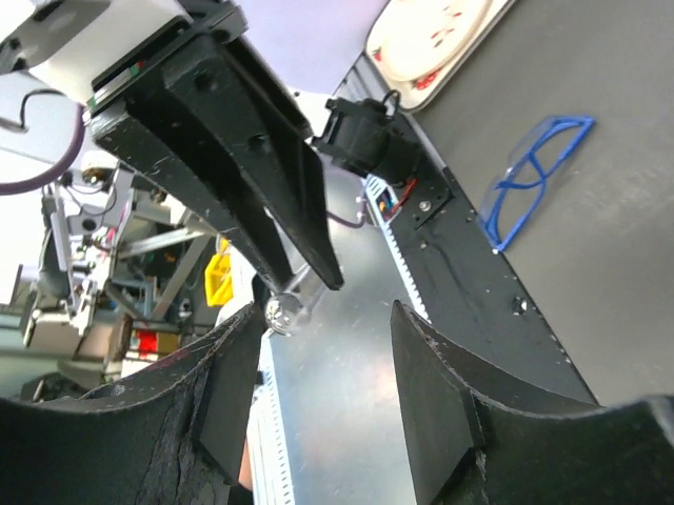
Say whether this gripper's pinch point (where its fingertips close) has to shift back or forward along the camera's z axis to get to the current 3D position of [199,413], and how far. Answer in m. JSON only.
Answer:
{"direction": "back", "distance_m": 0.071}

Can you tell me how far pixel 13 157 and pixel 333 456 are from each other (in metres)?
2.338

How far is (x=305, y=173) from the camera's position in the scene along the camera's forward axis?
219 millimetres

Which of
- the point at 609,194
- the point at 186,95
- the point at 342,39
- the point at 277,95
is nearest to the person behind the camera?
the point at 186,95

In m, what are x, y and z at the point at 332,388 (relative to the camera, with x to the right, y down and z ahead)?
(-0.007, 0.197, 0.613)

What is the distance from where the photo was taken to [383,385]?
53.0cm

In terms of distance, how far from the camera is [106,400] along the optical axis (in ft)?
0.217

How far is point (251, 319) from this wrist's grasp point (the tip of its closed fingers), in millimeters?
32

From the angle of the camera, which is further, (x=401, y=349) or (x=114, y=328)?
(x=114, y=328)

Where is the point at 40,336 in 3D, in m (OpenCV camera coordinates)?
(-2.661, 0.720, 3.661)

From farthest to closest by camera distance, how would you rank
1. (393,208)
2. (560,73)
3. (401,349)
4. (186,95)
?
(393,208), (560,73), (186,95), (401,349)

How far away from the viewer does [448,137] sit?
54.0 centimetres

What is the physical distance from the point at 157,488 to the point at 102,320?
4.063 metres

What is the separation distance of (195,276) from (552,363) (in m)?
3.305

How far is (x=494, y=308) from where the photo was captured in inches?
16.86

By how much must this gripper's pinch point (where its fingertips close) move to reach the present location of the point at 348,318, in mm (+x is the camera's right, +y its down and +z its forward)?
(20, 73, 471)

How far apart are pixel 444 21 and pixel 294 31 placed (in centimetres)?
27.4

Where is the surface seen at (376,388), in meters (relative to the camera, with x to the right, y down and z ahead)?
(0.052, 0.174, 0.539)

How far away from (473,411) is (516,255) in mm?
394

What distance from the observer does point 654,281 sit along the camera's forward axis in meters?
0.322

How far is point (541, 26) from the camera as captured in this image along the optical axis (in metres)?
0.459

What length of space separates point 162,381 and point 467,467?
2.26 inches

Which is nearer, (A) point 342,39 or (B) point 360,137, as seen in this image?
(B) point 360,137

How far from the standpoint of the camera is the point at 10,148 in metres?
2.050

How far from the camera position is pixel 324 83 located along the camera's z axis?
0.802m

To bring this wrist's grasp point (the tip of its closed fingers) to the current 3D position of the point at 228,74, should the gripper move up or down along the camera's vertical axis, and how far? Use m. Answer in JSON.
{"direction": "up", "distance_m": 0.088}

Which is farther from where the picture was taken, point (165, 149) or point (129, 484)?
point (165, 149)
